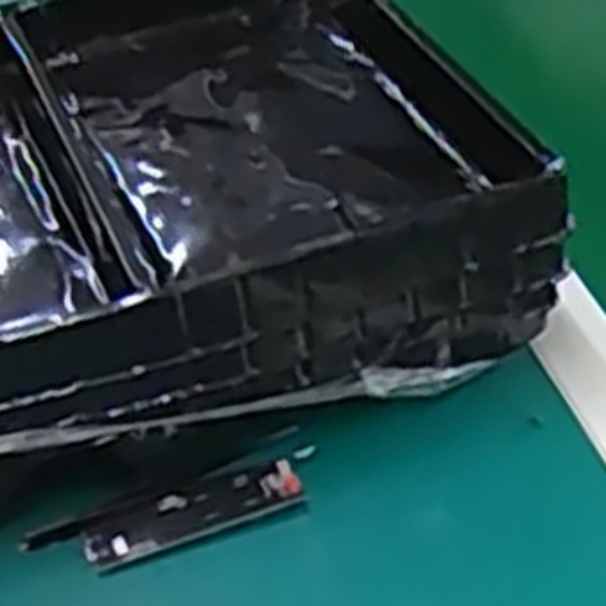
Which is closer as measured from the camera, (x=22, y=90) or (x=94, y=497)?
(x=94, y=497)

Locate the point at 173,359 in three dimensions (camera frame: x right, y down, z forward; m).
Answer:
(-0.053, 0.023, 0.551)

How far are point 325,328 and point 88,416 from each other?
0.347 ft

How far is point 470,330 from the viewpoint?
0.60 metres

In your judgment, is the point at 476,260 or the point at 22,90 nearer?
the point at 476,260

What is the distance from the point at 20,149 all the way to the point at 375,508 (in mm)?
264

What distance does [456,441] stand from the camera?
1.951 feet

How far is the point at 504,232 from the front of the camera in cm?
58.2

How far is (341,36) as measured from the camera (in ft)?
2.46

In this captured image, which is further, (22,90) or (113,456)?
(22,90)

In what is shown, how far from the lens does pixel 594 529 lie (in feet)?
1.86

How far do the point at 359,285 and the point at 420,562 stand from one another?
0.379 ft

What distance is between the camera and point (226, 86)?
753 millimetres

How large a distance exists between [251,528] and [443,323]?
122mm

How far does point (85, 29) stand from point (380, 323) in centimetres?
27.1

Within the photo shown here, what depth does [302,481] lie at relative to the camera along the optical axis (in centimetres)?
57.6

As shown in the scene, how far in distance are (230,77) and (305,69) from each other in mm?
43

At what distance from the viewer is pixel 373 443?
59.3 cm

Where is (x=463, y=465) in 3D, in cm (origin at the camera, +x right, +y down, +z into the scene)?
(6.8, 6.9, 58.4)

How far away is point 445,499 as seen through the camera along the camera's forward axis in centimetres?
56.9

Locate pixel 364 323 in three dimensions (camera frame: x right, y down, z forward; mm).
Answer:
(26, 9, 582)
